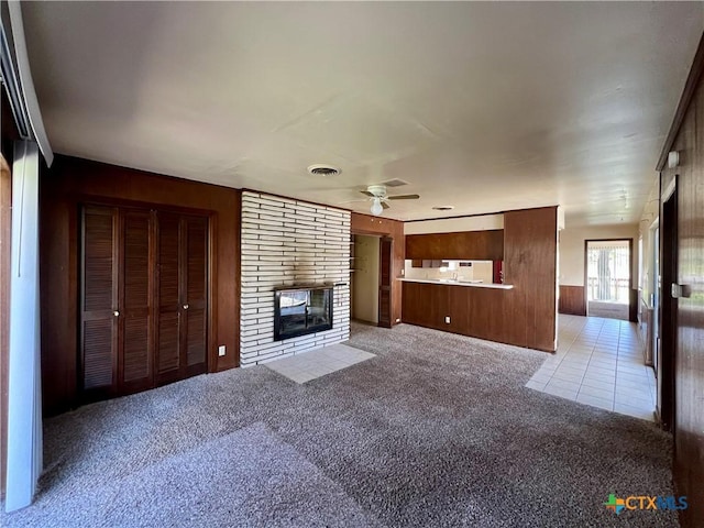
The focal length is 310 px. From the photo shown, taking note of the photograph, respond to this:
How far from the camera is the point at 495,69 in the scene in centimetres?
147

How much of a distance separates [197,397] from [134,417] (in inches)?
21.9

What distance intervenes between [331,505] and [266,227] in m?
3.41

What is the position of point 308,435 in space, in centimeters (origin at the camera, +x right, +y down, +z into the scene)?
(-36, 142, 259)

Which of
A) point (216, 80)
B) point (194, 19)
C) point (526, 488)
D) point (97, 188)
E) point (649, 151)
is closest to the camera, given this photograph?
point (194, 19)

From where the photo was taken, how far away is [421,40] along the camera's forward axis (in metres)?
1.28

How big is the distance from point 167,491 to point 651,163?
4.59 m

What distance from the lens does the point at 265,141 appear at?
2.44m

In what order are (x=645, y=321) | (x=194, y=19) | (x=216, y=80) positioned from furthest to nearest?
(x=645, y=321)
(x=216, y=80)
(x=194, y=19)

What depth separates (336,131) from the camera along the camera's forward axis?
7.27 ft

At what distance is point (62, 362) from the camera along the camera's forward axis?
2.94m

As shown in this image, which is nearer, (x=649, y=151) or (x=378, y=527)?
(x=378, y=527)

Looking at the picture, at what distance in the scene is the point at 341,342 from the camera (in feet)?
17.9

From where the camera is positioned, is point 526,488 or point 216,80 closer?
point 216,80

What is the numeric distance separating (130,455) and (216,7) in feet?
9.36

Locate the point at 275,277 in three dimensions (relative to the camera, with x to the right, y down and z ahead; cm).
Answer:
(-111, 20, 455)

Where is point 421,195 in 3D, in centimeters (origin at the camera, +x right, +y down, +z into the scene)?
(96, -94, 428)

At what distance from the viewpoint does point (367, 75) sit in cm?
154

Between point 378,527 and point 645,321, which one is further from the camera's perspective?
point 645,321

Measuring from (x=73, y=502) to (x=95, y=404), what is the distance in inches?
57.7

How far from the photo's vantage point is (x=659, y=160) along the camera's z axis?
2.70 metres

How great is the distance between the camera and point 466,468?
2.19 meters

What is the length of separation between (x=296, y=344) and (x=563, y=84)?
4.34 m
